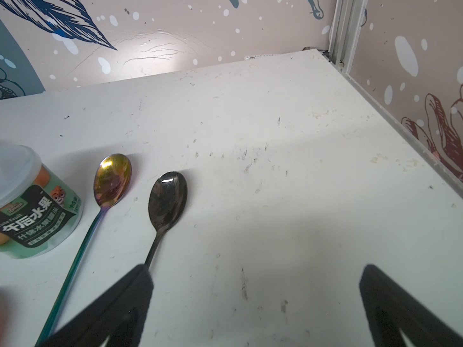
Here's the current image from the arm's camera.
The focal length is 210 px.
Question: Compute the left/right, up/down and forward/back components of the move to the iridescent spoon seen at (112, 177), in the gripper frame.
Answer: left: 0.148 m, down: 0.031 m, forward: 0.124 m

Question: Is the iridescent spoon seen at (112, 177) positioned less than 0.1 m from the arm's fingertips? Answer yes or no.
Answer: no

